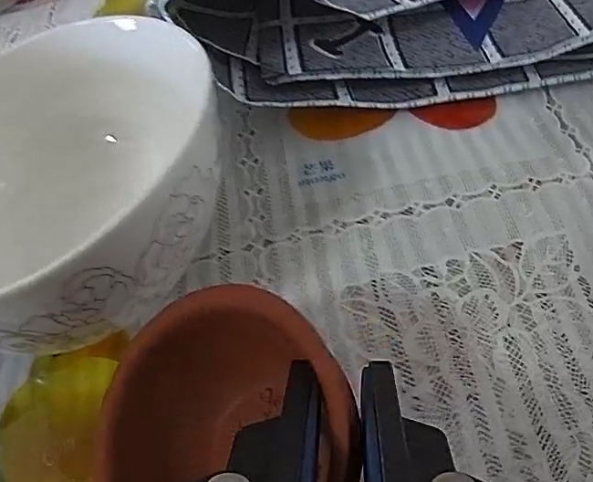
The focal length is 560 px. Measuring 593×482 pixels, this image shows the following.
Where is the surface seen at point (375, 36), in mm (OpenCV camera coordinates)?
(31, -83, 218)

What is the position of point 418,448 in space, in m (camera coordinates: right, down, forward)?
(0.020, 0.036, 0.091)

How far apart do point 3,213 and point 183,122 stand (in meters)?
0.09

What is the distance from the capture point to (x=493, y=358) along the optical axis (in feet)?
0.49

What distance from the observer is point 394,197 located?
19.0cm

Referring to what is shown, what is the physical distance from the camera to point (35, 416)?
0.529 feet

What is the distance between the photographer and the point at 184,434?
0.13m

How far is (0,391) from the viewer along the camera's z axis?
0.552 feet

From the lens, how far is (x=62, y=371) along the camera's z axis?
0.17 meters

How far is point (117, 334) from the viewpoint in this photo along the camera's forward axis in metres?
0.17

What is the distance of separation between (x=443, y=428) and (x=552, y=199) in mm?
89

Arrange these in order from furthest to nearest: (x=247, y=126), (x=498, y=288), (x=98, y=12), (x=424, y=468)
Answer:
(x=98, y=12) > (x=247, y=126) > (x=498, y=288) > (x=424, y=468)

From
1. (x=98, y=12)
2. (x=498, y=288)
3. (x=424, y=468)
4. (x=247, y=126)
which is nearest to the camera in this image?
(x=424, y=468)

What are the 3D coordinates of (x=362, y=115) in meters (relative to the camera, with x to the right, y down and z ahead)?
(0.026, -0.049, 0.217)

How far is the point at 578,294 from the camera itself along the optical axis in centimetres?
15.5

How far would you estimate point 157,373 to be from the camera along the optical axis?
5.12 inches

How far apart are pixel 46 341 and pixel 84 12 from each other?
256 mm

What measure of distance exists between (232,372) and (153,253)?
35 millimetres

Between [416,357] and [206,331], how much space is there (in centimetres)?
6.1

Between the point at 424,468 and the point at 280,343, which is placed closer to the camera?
the point at 424,468

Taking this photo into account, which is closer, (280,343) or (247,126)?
(280,343)

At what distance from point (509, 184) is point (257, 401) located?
0.375 feet
